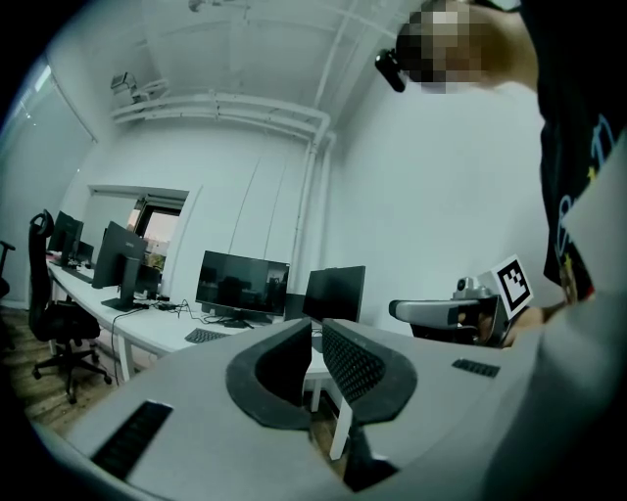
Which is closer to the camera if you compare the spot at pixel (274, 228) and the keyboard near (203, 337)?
The keyboard near (203, 337)
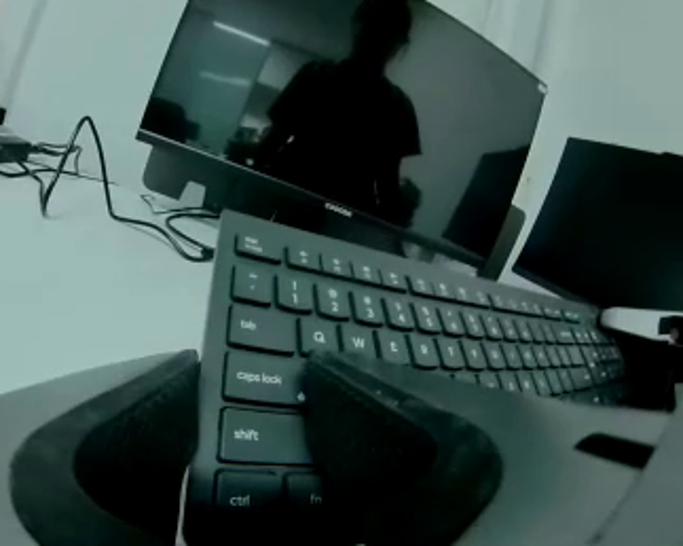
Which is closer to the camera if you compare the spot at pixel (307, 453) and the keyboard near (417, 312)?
The spot at pixel (307, 453)
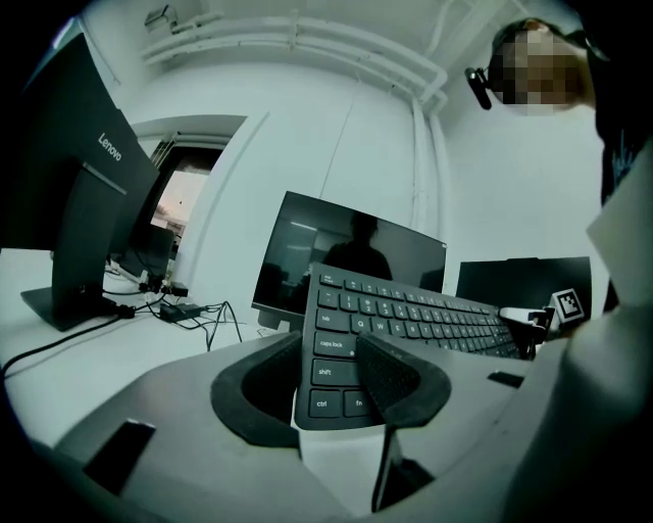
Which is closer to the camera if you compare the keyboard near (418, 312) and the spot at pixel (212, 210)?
The keyboard near (418, 312)
